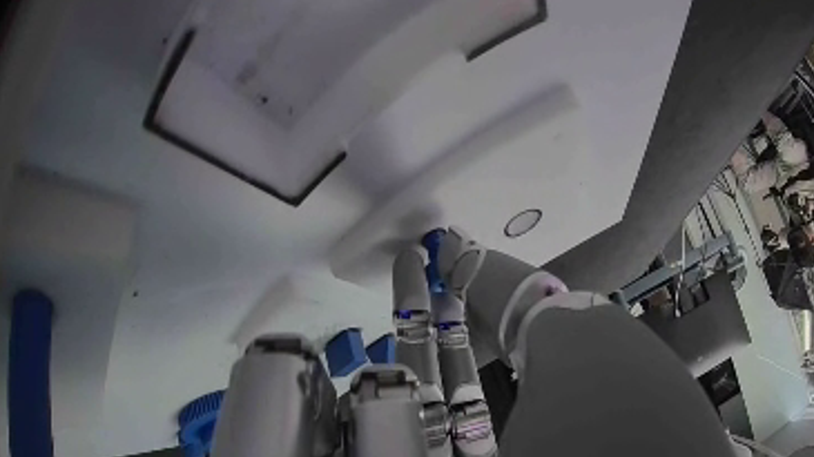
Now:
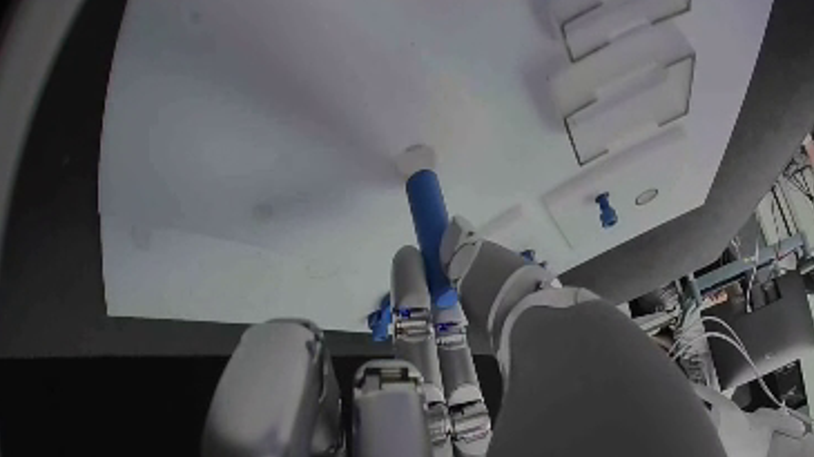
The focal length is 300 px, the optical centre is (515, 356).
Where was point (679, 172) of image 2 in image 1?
[577, 180]
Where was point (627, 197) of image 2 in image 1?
[491, 229]
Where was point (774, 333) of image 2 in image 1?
[706, 334]
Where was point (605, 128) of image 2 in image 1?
[322, 106]
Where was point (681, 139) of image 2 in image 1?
[570, 118]
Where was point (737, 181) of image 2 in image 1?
[666, 186]
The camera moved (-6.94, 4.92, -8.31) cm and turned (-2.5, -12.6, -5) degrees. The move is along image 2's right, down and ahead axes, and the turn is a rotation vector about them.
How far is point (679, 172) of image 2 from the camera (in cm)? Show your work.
Match in image 1: (577, 180)
Lens distortion: too large to triangulate
Depth by eye ~ 21.7 cm
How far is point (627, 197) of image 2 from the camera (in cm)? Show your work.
Match in image 1: (491, 229)
Lens distortion: too large to triangulate
Depth by eye ~ 22.9 cm
